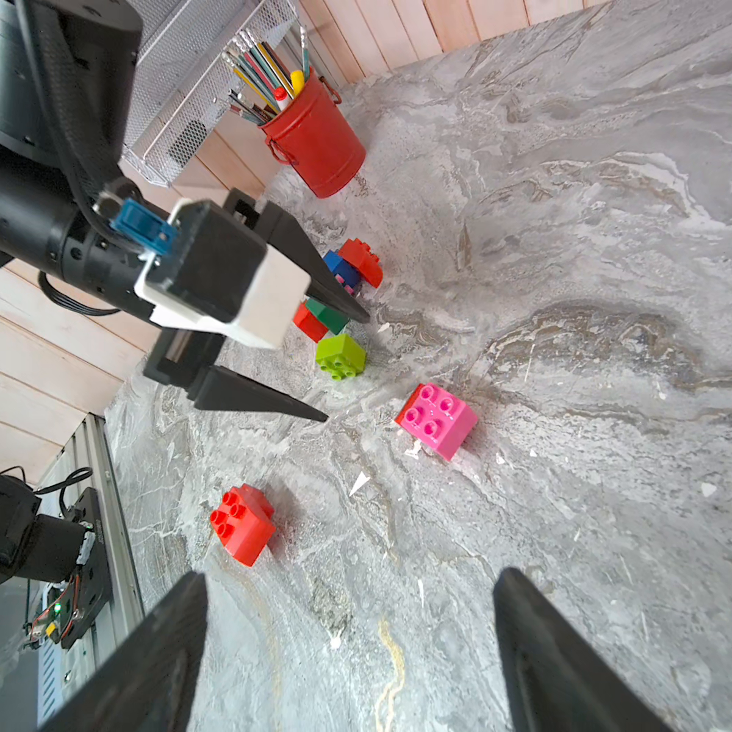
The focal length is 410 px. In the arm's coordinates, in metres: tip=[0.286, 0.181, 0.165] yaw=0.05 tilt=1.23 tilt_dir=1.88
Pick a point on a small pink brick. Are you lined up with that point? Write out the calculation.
Small pink brick: at (435, 418)
Where the gripper would land if it went straight down: (550, 658)
Error right in the image ≈ -0.024 m
Error up in the image ≈ 0.111 m
Image right, in the arm's axes = (cos(yaw), sin(yaw)) = (cos(0.05), sin(0.05)) = (0.999, 0.050)
Image up, in the arm's axes = (-sin(yaw), cos(yaw)) = (-0.050, 0.999)
Move = error right × image right + error up × image up = -0.024 × (0.999, 0.050) + 0.111 × (-0.050, 0.999) = (-0.030, 0.110) m
Target = tip + move = (0.286, 0.181) + (-0.030, 0.110) = (0.256, 0.291) m
Distance to move = √((-0.030)² + 0.110²) = 0.114 m
Lined up (within 0.02 m)? 0.114 ≥ 0.02, so no
